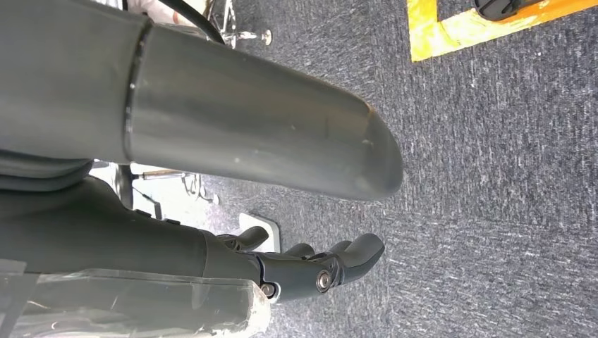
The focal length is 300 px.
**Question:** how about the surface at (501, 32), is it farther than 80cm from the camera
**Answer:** No

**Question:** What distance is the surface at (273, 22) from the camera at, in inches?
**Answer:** That's 33.2in.

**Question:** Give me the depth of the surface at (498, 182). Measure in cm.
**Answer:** Around 46.0cm.

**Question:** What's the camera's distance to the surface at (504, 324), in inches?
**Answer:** 19.2in or so.

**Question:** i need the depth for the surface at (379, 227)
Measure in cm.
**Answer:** 66.3cm, roughly.

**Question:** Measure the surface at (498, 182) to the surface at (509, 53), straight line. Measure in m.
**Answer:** approx 0.188m

